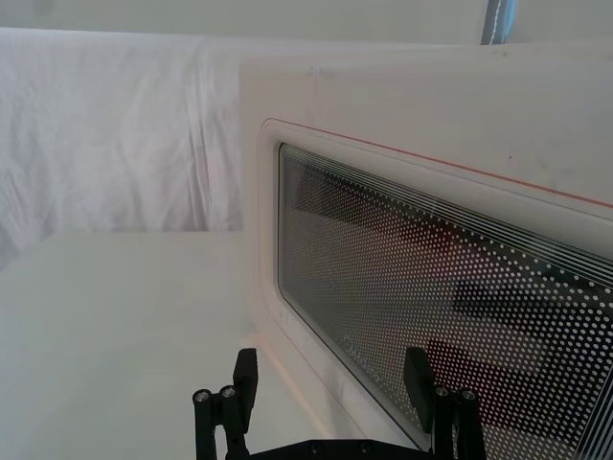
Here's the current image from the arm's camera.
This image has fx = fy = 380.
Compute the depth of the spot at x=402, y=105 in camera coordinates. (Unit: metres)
0.159
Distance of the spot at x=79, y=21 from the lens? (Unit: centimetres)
75.8
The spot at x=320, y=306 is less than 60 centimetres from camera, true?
Yes.
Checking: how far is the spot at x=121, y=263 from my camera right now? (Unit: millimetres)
524
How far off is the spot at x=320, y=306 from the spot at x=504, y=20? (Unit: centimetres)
88.9
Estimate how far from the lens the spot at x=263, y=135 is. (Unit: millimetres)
282
